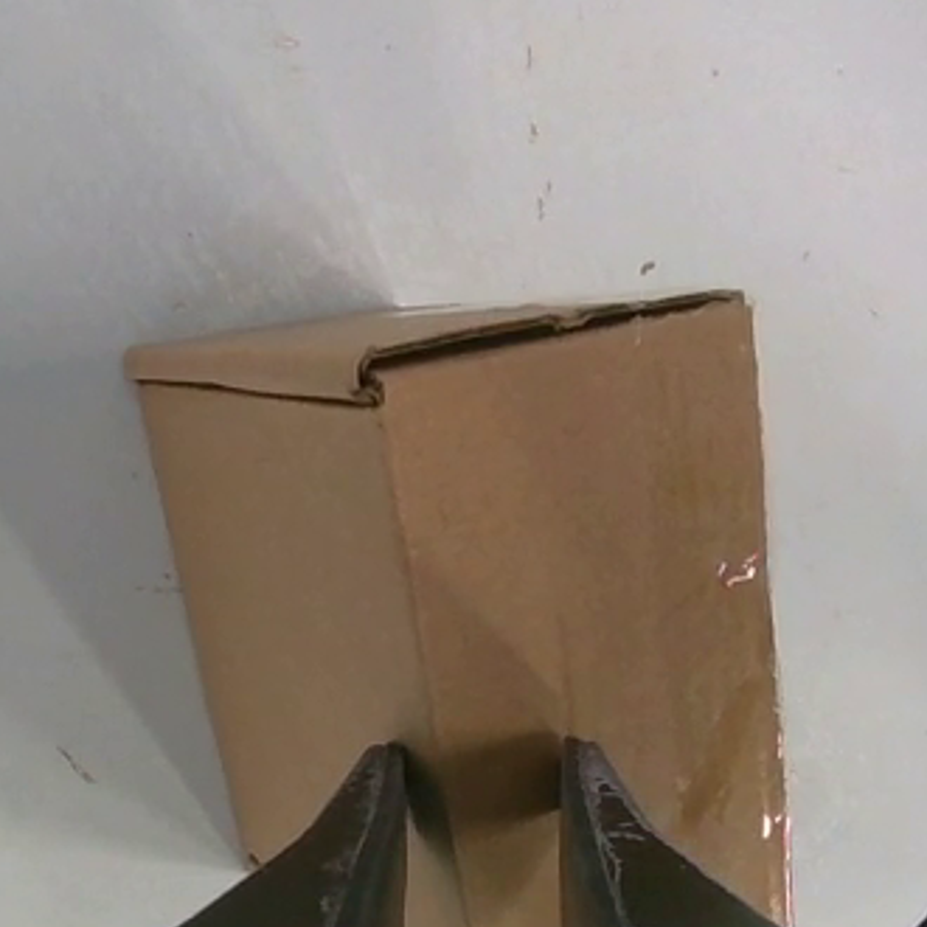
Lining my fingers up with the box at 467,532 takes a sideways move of 0.1 cm left.
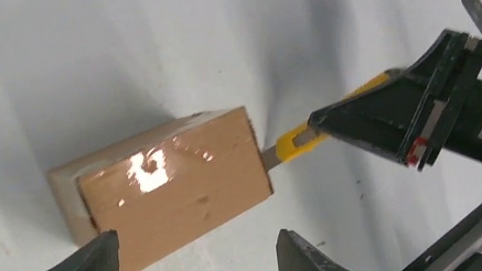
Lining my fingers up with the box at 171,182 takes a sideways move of 1.5 cm left.
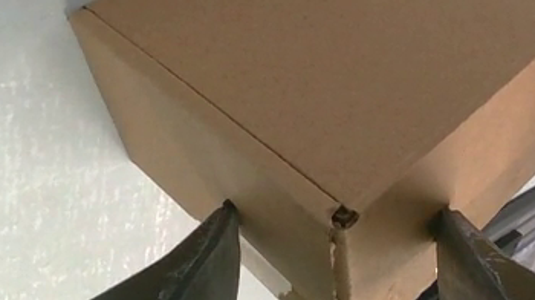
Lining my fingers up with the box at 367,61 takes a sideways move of 0.7 cm right.
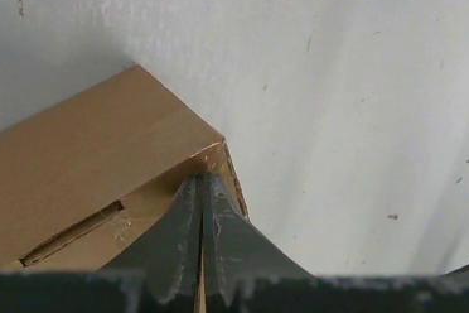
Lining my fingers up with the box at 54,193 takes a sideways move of 4.2 cm left.
